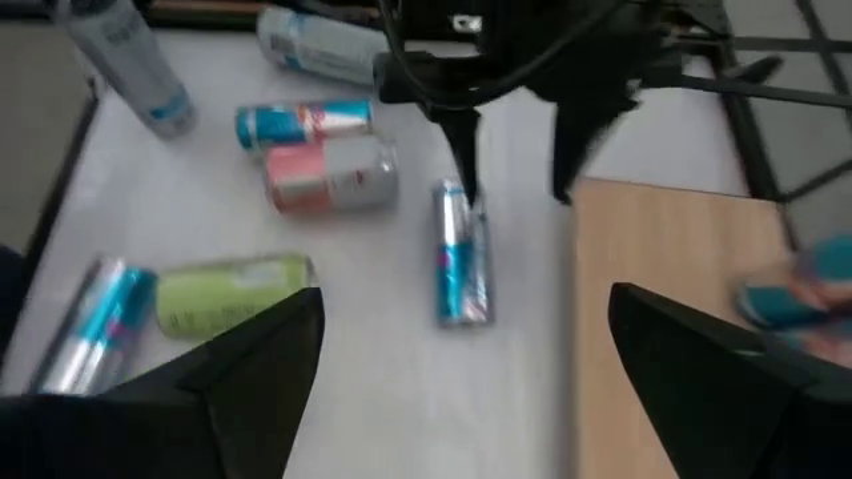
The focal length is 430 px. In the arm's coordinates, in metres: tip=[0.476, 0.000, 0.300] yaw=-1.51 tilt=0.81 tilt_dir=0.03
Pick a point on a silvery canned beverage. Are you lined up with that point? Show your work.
Silvery canned beverage: pixel (104, 25)
Where the gripper would land if it went straight down: (426, 406)
Error right in the image: about -0.259 m
Error up in the image: about 0.266 m
Image right, in the arm's axes = (cos(yaw), sin(yaw)) = (cos(-1.51), sin(-1.51)) = (0.061, -0.998)
Image up, in the arm's axes = (-sin(yaw), cos(yaw)) = (0.998, 0.061)
Move = error right * image right + error up * image up = -0.259 * (0.061, -0.998) + 0.266 * (0.998, 0.061) = (0.250, 0.275) m
Target = tip + move = (0.476, 0.000) + (0.250, 0.275) = (0.726, 0.275) m
Length of the move = sqrt(0.250^2 + 0.275^2) = 0.372 m
Lined up (within 0.02 m)? 0.372 >= 0.02, so no
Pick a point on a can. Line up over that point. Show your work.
Can: pixel (84, 359)
Where the gripper would land if it went straight down: (426, 406)
Error right in the image: about -0.271 m
Error up in the image: about 0.029 m
Image right, in the arm's axes = (cos(yaw), sin(yaw)) = (cos(-1.51), sin(-1.51)) = (0.061, -0.998)
Image up, in the arm's axes = (-sin(yaw), cos(yaw)) = (0.998, 0.061)
Move = error right * image right + error up * image up = -0.271 * (0.061, -0.998) + 0.029 * (0.998, 0.061) = (0.012, 0.272) m
Target = tip + move = (0.476, 0.000) + (0.012, 0.272) = (0.488, 0.272) m
Length of the move = sqrt(0.012^2 + 0.272^2) = 0.272 m
Lined up before moving (within 0.02 m)? 0.272 >= 0.02, so no
